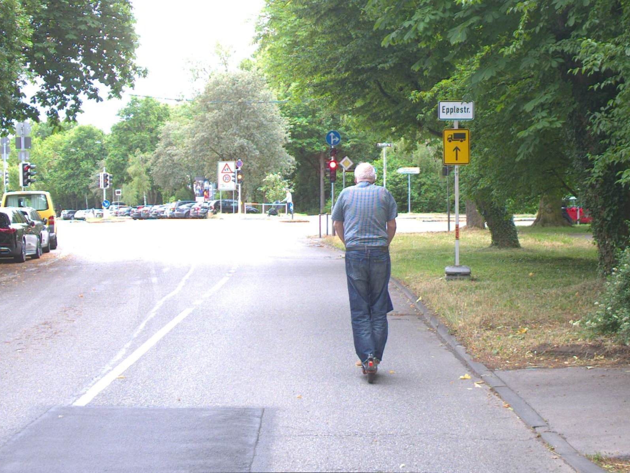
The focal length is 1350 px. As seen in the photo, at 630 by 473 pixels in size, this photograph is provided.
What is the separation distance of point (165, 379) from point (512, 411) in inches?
129

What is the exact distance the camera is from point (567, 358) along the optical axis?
41.7 feet

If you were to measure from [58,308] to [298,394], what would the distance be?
9.17 m

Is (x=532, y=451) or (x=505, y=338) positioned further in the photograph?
(x=505, y=338)

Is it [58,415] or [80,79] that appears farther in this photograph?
[80,79]

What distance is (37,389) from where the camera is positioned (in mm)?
11292

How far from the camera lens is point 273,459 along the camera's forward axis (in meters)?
8.29

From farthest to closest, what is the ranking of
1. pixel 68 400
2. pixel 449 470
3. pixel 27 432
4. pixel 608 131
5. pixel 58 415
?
pixel 608 131, pixel 68 400, pixel 58 415, pixel 27 432, pixel 449 470

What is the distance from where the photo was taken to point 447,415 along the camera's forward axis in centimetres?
1003

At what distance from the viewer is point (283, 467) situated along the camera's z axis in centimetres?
793

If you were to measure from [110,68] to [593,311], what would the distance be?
77.9ft

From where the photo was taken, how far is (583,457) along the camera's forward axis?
27.4ft

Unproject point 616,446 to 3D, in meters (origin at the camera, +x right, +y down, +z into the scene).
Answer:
(1.95, 1.35, 8.76)

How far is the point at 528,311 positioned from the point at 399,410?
6.19 metres

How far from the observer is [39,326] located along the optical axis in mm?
16643

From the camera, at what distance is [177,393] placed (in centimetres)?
1105

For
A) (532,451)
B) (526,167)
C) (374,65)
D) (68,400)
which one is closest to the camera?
(532,451)

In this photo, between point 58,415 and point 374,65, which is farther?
point 374,65

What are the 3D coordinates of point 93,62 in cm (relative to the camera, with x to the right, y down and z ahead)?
(-608, -473, 3692)

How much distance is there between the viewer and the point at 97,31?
31.0 m

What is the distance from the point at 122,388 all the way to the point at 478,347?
4506mm

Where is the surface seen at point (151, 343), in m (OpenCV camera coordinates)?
(-1.79, 1.16, 14.72)

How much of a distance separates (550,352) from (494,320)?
2815 mm
